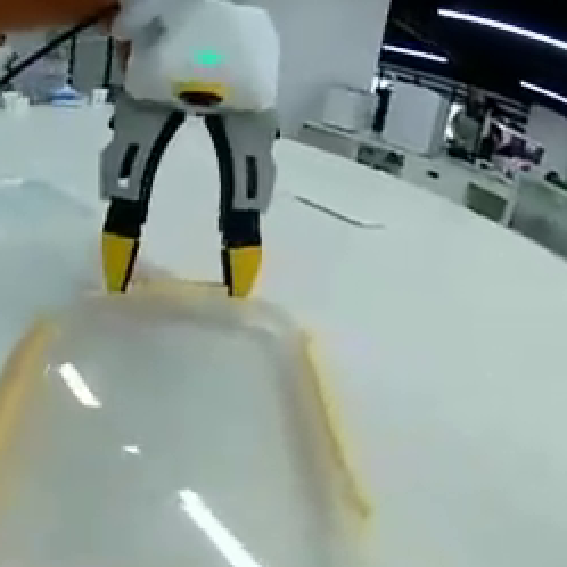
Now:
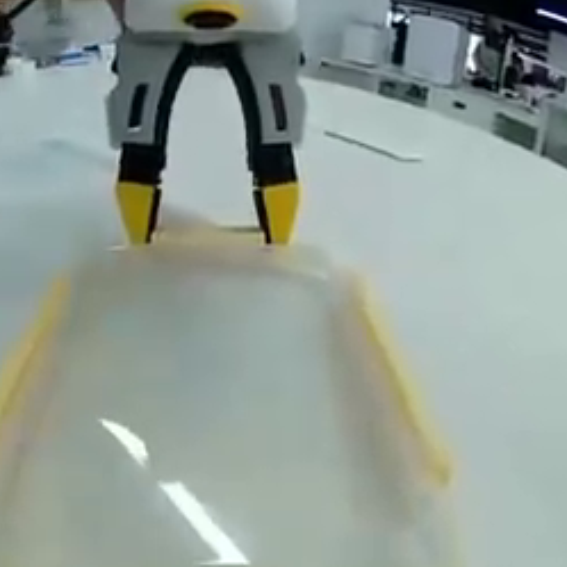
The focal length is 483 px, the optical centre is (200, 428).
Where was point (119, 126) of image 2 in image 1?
[109, 180]
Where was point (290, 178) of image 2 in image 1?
[255, 242]
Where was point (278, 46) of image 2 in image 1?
[257, 122]
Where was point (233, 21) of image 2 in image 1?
[219, 101]
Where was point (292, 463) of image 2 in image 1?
[240, 494]
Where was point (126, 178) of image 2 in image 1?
[110, 230]
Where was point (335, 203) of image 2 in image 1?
[298, 268]
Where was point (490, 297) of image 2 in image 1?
[434, 360]
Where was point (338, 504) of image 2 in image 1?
[278, 531]
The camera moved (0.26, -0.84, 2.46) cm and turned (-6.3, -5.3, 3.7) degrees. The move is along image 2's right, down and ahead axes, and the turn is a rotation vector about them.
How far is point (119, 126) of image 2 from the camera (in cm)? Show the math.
Same point in image 1: (109, 180)
Lens distortion: too large to triangulate
Depth ~ 20.9 cm
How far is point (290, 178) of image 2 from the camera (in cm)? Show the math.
Same point in image 1: (255, 242)
Lens distortion: too large to triangulate
Depth ~ 22.2 cm
